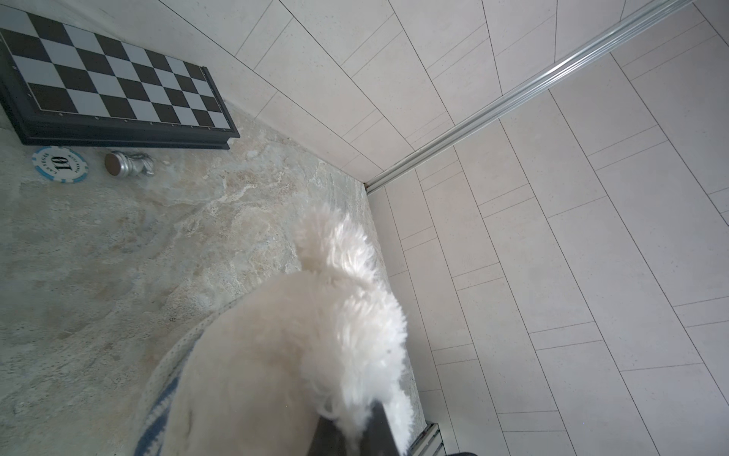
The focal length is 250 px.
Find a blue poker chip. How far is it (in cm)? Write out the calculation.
Location: (59, 163)
Edge pixels: (57, 181), (63, 147)
Size in pixels = √((63 − 57)² + (181 − 147)²) = 35 px
Real size ≈ 3.9 cm
Depth = focal length × real size ÷ size in pixels = 250 × 3.9 ÷ 35 = 27.9 cm
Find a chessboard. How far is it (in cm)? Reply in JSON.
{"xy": [87, 79], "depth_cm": 29.4}
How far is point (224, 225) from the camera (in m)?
0.41
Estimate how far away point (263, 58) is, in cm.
48.1
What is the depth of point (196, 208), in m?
0.38
